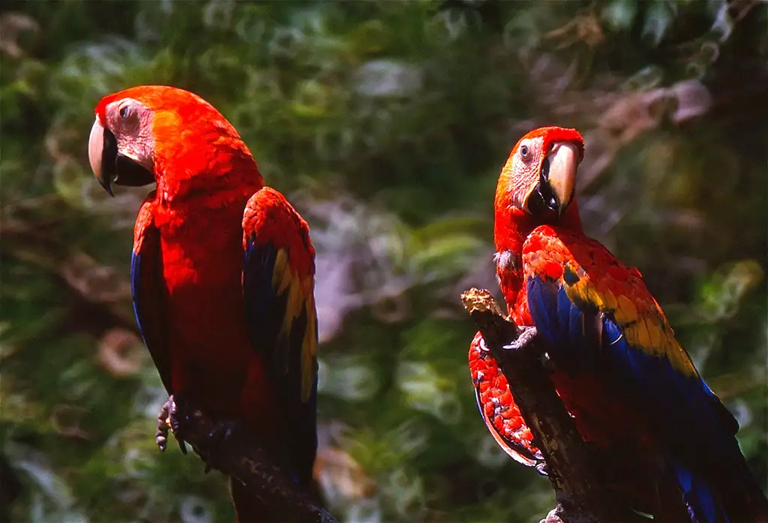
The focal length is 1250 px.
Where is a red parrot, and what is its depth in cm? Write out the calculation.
Location: (217, 272)
Edge pixels: (144, 85), (303, 485)
Size in the image = √((303 − 144)² + (485 − 85)²) = 430 px
Physical size ≈ 37.0 cm
Depth = focal length × physical size ÷ size in the image = 1250 × 37.0 ÷ 430 = 107.6 cm
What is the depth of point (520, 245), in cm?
103.0
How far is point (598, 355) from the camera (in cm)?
98.3
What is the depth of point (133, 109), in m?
1.081
